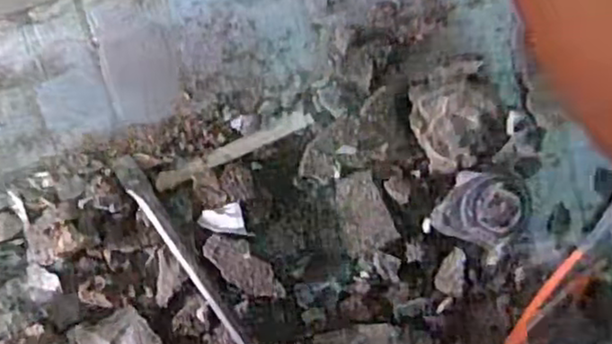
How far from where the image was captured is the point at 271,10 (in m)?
0.673

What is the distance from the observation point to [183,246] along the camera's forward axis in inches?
25.00

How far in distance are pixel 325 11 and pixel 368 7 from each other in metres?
0.039

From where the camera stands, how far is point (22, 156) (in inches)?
25.64

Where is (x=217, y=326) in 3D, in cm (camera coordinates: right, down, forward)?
(-8.4, 14.7, 64.1)

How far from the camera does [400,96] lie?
0.678 meters

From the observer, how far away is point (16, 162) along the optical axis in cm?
65.1

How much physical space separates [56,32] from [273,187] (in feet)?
0.840

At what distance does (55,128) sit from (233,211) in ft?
0.635

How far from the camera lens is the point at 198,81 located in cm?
66.4

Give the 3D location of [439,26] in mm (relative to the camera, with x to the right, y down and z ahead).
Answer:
(118, -131, 689)

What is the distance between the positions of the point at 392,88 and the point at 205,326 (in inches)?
11.19

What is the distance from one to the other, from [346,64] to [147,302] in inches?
11.55

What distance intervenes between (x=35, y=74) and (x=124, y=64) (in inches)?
3.49

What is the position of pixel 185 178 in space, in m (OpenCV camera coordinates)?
(-0.114, 0.006, 0.645)

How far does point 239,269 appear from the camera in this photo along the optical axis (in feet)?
2.058

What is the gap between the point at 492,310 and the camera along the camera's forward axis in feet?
2.263

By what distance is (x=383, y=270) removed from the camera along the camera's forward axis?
2.186ft
